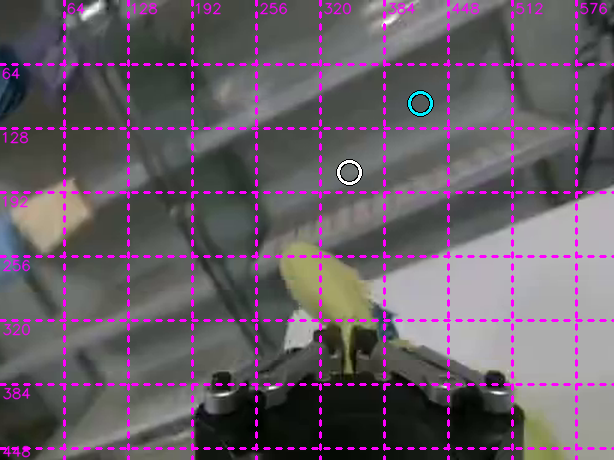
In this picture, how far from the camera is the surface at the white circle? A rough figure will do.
About 1.4 metres
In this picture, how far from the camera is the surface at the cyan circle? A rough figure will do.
About 1.3 metres
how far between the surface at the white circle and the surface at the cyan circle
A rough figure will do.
About 0.3 metres
